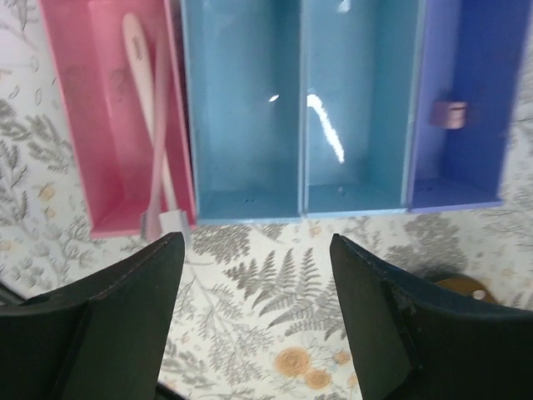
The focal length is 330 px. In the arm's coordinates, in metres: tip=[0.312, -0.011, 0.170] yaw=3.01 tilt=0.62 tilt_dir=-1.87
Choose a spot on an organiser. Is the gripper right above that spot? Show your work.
Organiser: at (475, 39)
Spot straight below the gripper: (239, 178)
Gap right in the image ≈ 0.184 m
Gap up in the image ≈ 0.113 m
Image right, in the arm's axes = (cos(yaw), sin(yaw)) = (cos(3.01), sin(3.01)) = (-0.991, 0.131)
Image up, in the arm's axes = (-sin(yaw), cos(yaw)) = (-0.131, -0.991)
Move = gap right × image right + gap up × image up = 0.184 × (-0.991, 0.131) + 0.113 × (-0.131, -0.991) = (-0.197, -0.088) m
Goal = tip + move = (0.312, -0.011) + (-0.197, -0.088) = (0.115, -0.099) m
Distance to move = √((-0.197)² + (-0.088)²) = 0.216 m
Lined up (within 0.02 m)? 0.216 ≥ 0.02, so no
